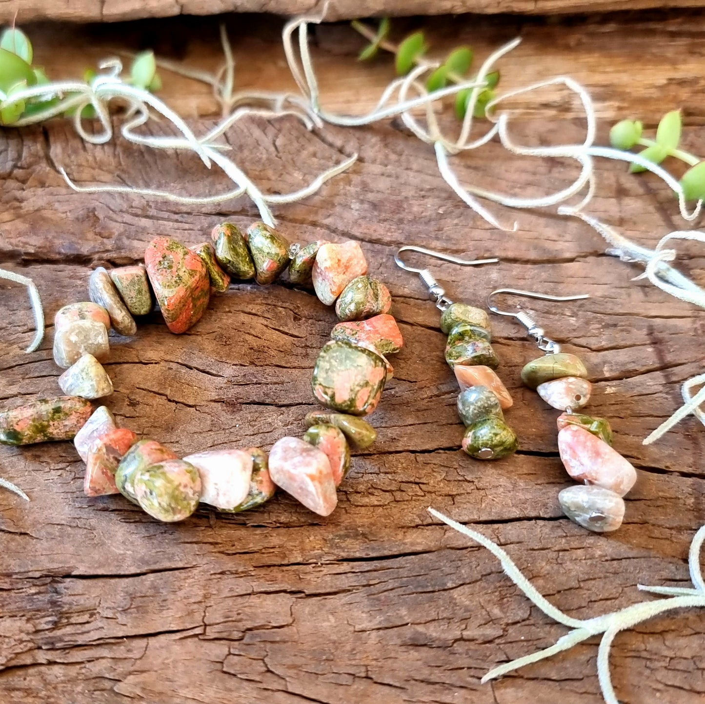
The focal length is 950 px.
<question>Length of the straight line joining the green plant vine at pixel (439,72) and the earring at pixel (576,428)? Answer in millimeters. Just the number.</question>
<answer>105</answer>
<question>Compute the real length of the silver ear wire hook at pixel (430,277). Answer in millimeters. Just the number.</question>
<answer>23</answer>
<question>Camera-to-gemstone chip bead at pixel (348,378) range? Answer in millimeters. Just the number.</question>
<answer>178</answer>
